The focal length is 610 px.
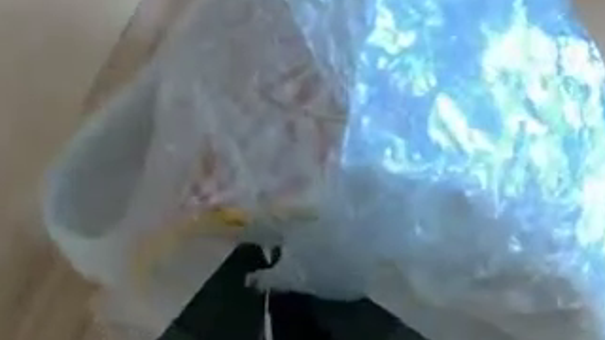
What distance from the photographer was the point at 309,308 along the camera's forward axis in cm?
8.1

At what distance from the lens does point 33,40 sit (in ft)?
0.473

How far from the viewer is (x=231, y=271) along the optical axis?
9.1 centimetres

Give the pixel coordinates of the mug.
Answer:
(186,165)

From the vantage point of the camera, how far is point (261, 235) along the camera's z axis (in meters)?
0.104
